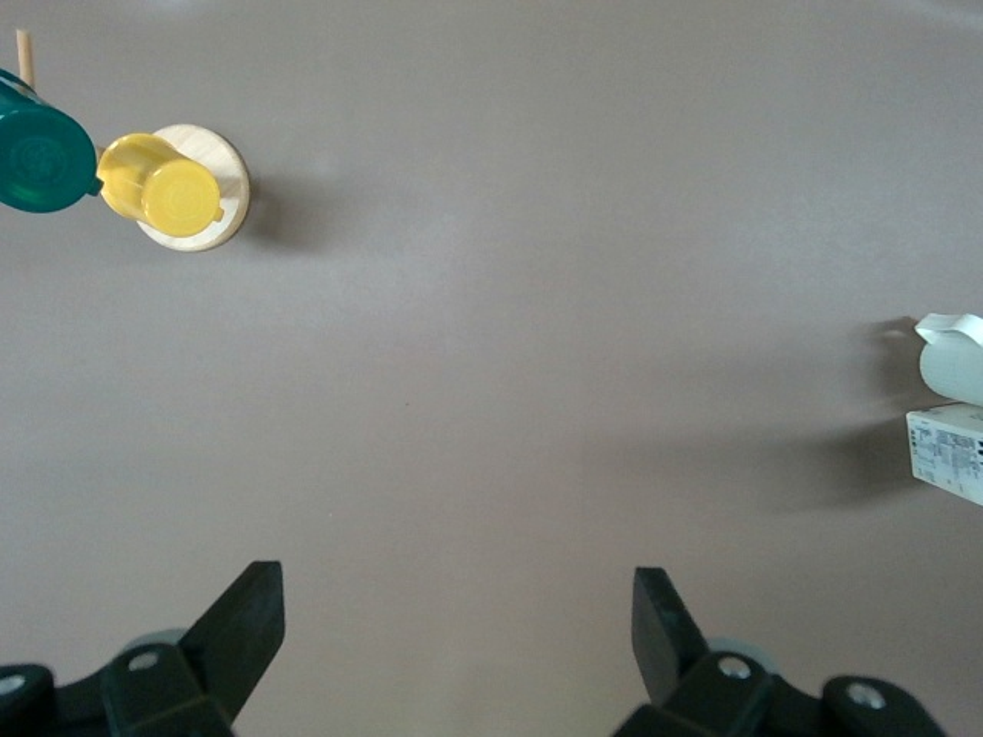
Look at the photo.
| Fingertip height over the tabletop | 481 mm |
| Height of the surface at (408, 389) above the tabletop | 0 mm |
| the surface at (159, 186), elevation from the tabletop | 161 mm |
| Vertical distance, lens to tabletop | 635 mm |
